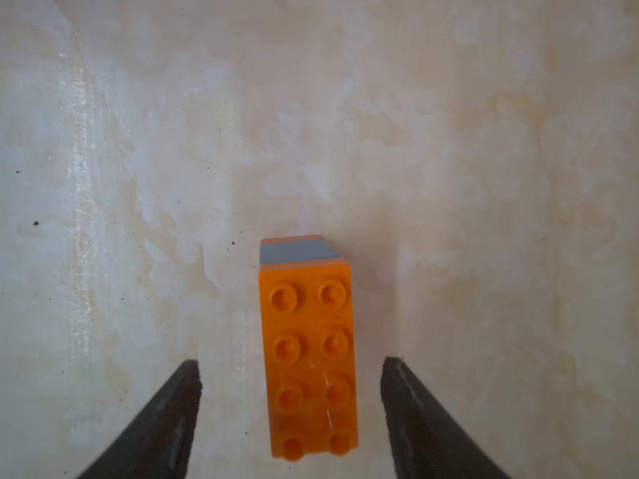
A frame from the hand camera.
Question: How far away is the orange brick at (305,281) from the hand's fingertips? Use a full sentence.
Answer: The separation between the fingertips and the orange brick at (305,281) measures 2.9cm.

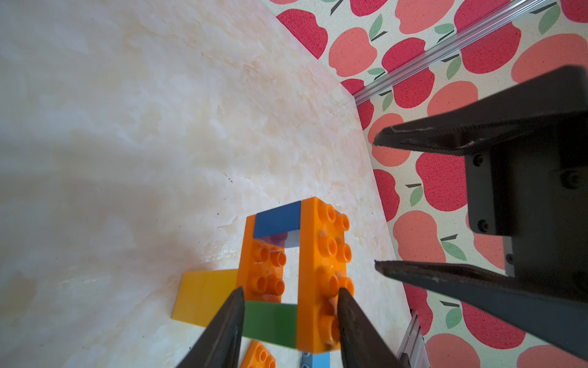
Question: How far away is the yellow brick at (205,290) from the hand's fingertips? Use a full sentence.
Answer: The separation between the fingertips and the yellow brick at (205,290) measures 8.0cm.

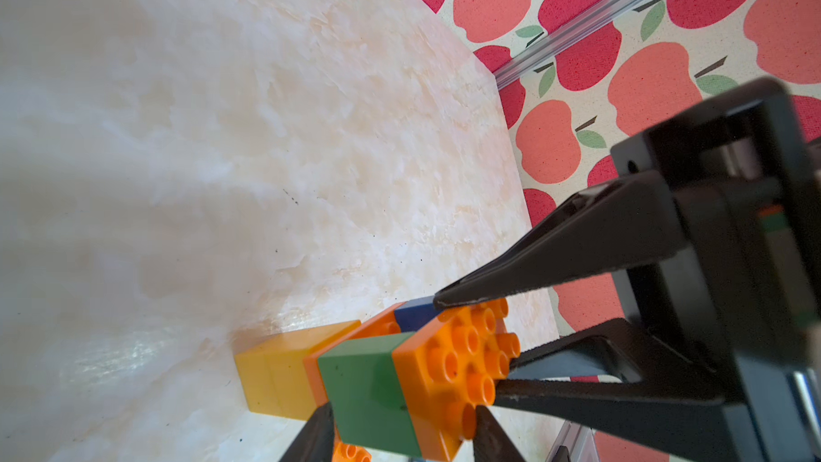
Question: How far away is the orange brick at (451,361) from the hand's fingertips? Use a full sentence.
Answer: The separation between the fingertips and the orange brick at (451,361) measures 2.3cm.

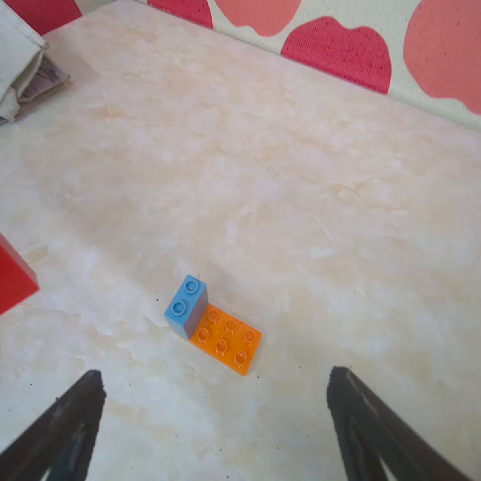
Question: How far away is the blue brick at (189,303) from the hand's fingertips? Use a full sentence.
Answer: The separation between the fingertips and the blue brick at (189,303) measures 9.5cm.

